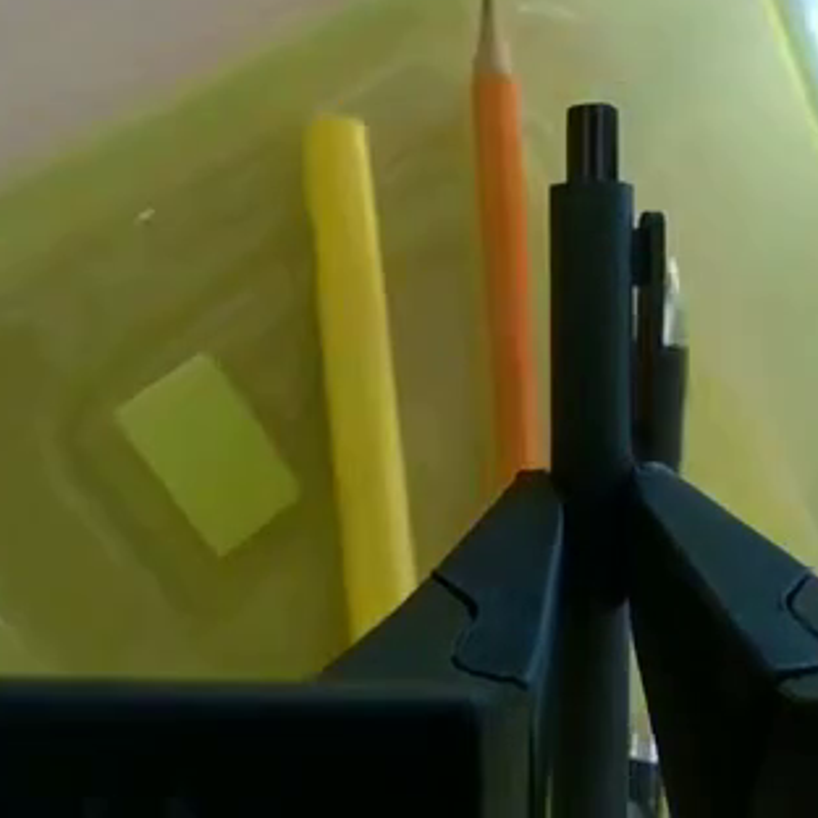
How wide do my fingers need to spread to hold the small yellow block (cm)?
1.5 cm.
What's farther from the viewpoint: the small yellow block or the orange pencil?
The orange pencil.
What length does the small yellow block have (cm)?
2.6 cm.
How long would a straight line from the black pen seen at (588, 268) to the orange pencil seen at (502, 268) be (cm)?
4.7 cm.
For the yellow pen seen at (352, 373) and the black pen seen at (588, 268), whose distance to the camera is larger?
The yellow pen.
